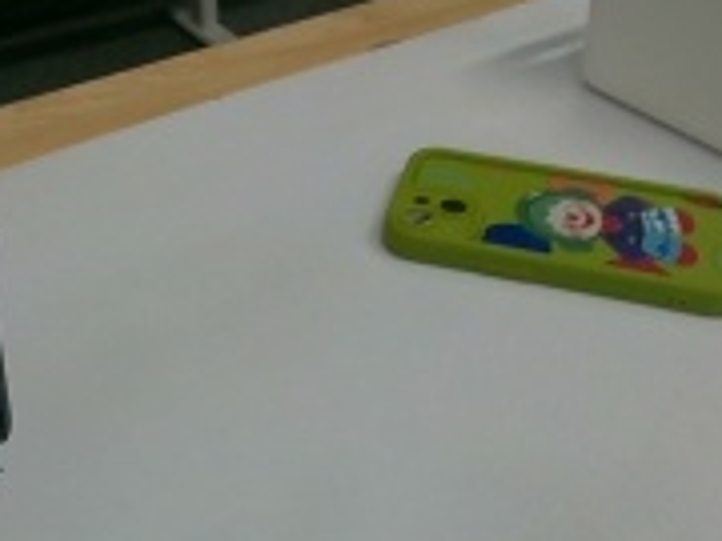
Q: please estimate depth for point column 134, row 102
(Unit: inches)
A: 19.9 inches
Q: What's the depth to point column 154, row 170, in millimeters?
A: 415 millimeters
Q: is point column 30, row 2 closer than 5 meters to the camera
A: yes
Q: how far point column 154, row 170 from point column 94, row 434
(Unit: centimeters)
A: 16.3 centimeters
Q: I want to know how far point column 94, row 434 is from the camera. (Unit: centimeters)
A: 28.9 centimeters
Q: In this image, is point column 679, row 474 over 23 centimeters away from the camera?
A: yes
